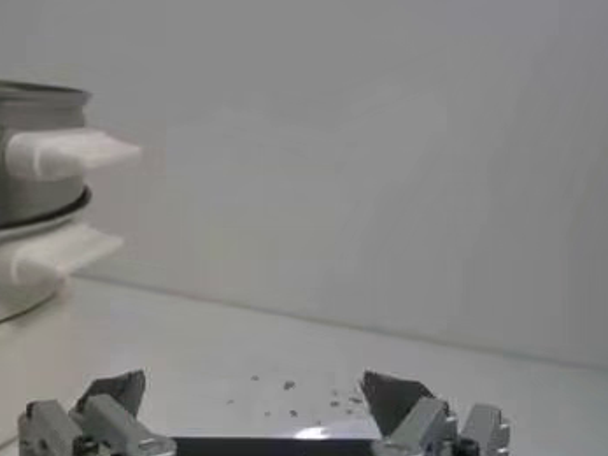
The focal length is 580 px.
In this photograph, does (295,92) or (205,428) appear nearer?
(205,428)

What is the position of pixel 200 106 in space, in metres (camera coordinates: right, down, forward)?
(-0.111, -0.128, 0.610)

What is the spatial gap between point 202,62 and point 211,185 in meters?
0.128

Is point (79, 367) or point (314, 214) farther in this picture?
point (314, 214)

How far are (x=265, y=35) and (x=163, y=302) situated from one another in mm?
299

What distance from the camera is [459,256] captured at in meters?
0.603

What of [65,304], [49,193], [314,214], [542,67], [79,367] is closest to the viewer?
[49,193]

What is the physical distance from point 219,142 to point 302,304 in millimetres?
195

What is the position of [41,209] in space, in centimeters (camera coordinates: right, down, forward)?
(-15.4, -1.1, 32.4)

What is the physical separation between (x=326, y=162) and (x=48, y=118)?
1.092 ft

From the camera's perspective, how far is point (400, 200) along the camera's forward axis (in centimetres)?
59.9

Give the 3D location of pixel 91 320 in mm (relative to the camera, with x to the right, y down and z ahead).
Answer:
(-211, 91, 553)

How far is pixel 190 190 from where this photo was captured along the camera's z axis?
62.8 centimetres

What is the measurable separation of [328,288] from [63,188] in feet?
1.117

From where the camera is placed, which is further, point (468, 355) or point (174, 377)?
point (468, 355)

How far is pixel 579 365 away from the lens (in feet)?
2.002

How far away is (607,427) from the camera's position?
0.497 m

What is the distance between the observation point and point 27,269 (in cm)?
29.5

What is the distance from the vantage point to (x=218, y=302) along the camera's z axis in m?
0.647

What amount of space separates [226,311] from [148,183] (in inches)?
6.55

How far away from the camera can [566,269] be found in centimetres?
59.2

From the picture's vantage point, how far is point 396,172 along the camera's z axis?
594mm

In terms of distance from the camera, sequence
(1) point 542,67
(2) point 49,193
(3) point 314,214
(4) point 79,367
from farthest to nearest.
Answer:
1. (3) point 314,214
2. (1) point 542,67
3. (4) point 79,367
4. (2) point 49,193
